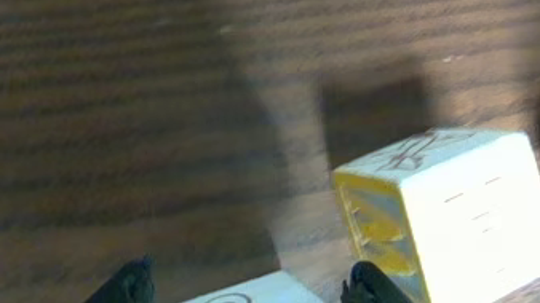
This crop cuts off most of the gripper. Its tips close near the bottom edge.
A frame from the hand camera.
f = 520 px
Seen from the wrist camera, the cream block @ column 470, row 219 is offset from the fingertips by 43 millimeters right.
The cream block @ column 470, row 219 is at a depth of 99 millimeters.
